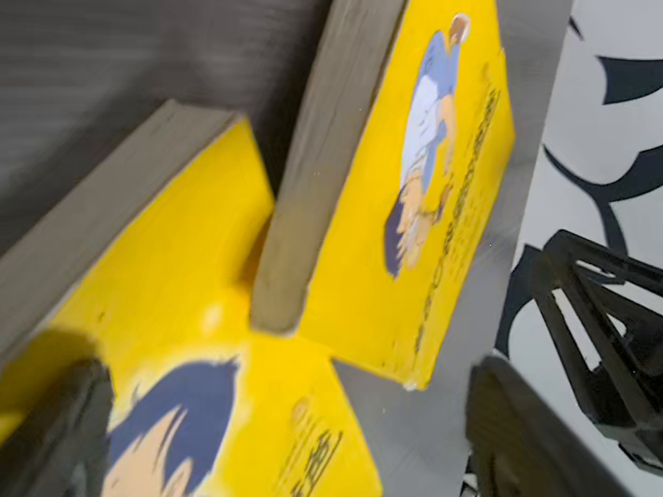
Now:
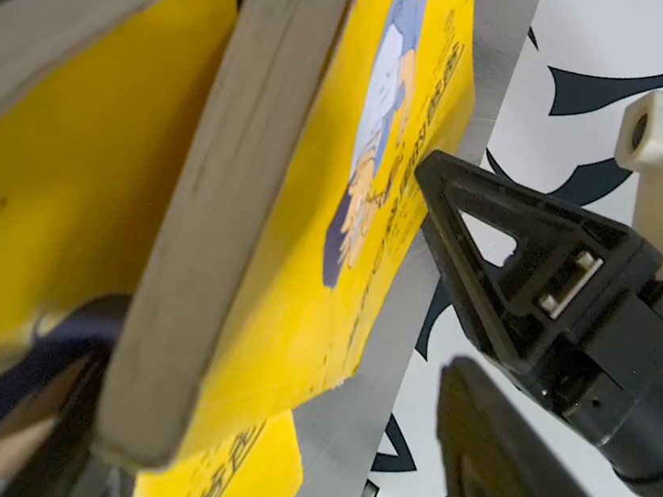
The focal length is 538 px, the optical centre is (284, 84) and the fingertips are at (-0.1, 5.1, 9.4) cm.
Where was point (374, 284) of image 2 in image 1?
[437, 298]
